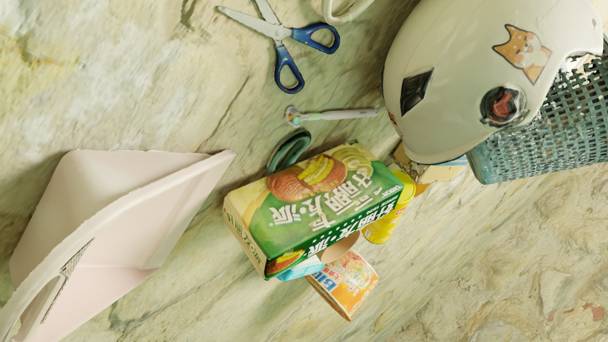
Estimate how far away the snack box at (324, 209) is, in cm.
61.9
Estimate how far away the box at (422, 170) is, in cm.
86.7
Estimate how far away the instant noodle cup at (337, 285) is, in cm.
97.5
